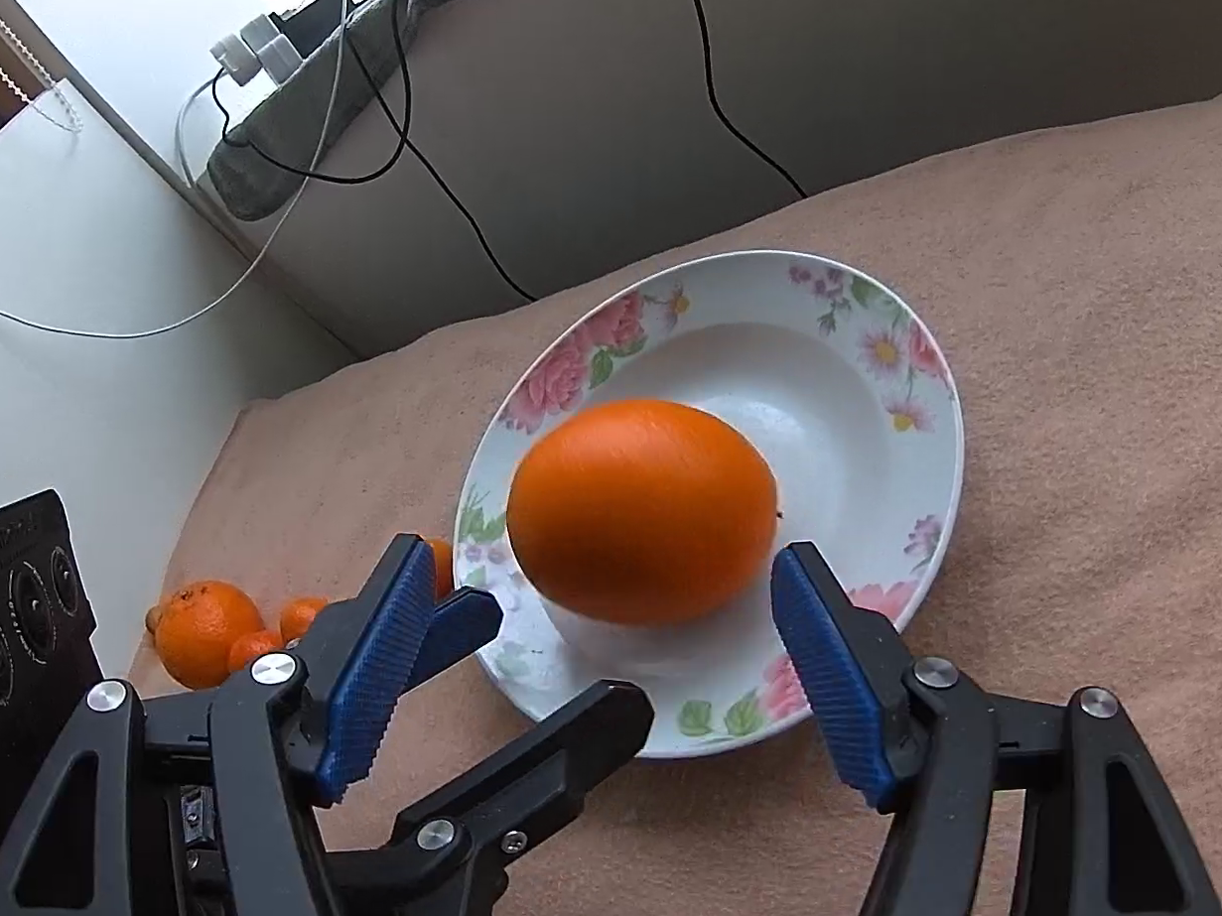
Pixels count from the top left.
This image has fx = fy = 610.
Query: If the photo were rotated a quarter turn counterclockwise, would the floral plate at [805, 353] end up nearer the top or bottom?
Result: top
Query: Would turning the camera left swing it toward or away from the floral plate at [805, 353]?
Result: away from
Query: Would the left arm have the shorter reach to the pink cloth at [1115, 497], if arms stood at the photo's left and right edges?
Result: no
